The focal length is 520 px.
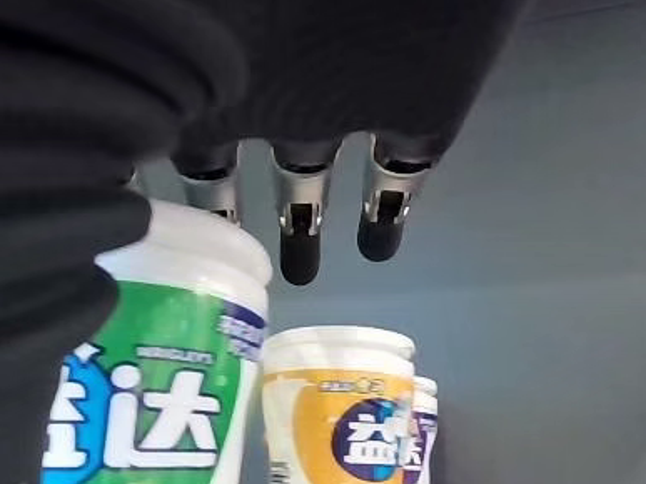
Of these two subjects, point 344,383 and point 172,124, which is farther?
point 344,383

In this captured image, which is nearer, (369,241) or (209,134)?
(209,134)

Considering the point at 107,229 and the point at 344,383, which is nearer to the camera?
the point at 107,229

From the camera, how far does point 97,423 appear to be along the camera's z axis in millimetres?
86

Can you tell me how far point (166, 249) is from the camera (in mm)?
99

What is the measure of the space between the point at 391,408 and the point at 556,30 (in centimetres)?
27.9

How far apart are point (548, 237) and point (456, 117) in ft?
0.898

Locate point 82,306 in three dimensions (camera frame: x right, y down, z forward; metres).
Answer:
(-0.028, 0.007, 0.059)

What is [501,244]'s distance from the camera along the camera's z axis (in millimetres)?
337

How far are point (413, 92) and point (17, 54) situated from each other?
0.161 feet

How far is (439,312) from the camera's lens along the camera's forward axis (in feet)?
1.105

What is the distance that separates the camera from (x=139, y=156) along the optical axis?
63mm

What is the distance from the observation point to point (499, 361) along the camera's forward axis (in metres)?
0.320

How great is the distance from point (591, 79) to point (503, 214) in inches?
3.70

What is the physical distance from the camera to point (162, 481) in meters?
0.084

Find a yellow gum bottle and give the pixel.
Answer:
(336, 469)

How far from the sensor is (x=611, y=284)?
0.315 metres

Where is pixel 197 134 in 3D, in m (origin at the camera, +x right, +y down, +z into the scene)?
(-0.018, -0.015, 0.078)
